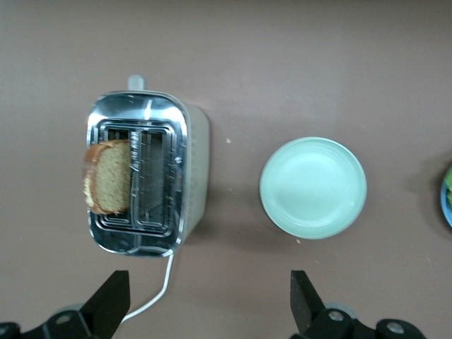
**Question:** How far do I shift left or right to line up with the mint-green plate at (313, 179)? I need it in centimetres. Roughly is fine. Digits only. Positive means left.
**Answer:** -18

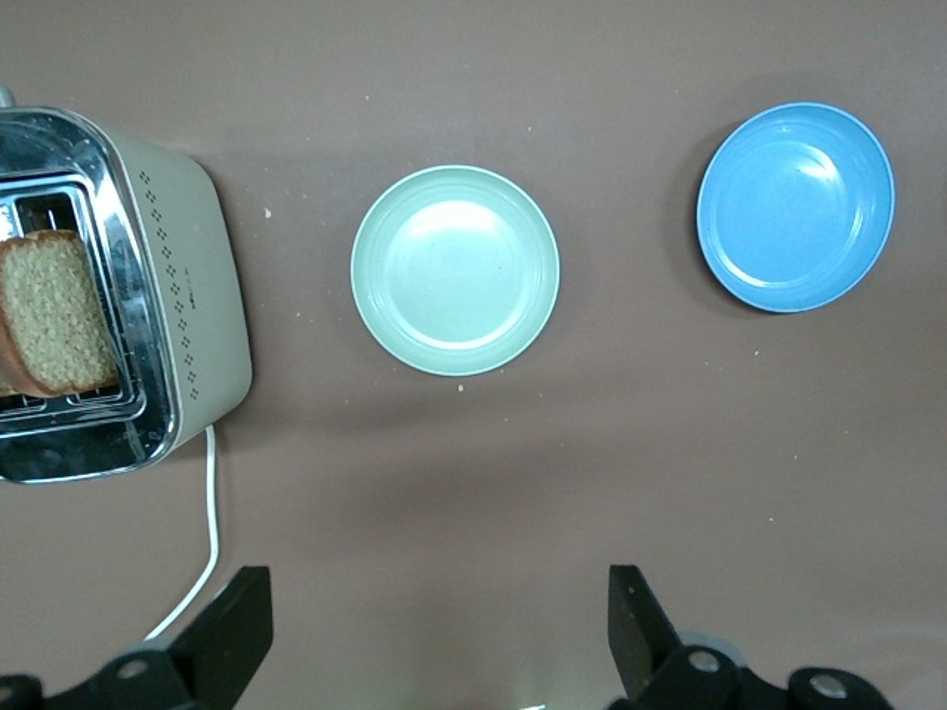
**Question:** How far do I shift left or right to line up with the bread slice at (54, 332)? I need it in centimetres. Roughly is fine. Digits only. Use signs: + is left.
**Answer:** 26

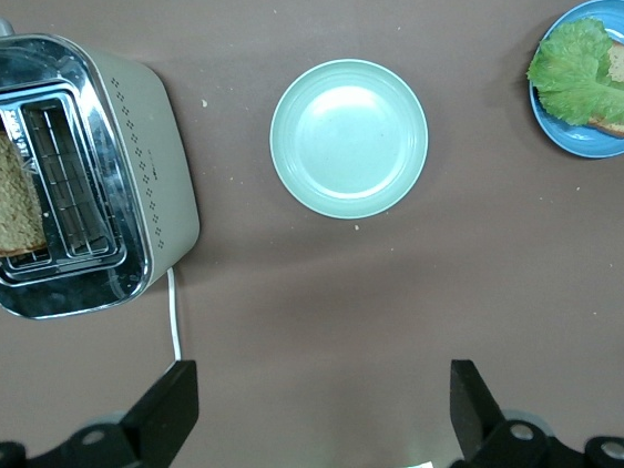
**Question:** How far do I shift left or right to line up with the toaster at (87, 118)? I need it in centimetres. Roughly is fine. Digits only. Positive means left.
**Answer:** 22

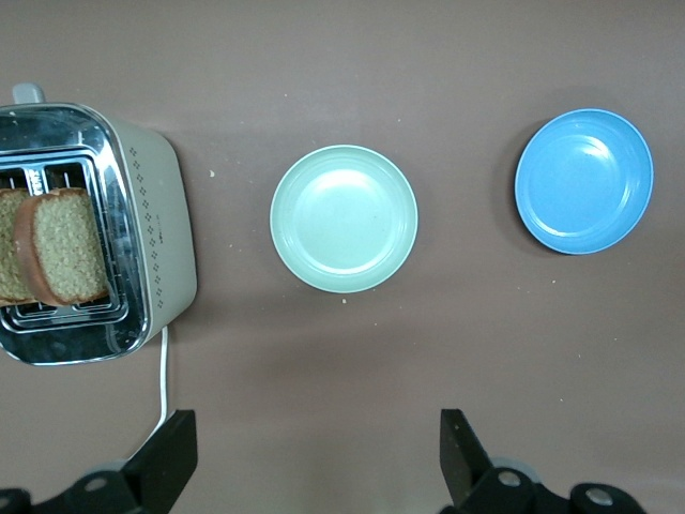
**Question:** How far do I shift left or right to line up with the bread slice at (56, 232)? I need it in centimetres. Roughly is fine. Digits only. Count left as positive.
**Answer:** 25

